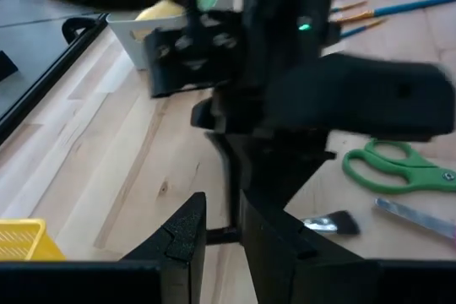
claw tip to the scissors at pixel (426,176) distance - 7.7 in
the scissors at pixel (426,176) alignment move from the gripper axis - right: 6.6 in; down: 1.3 in
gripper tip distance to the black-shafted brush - 5.5 in
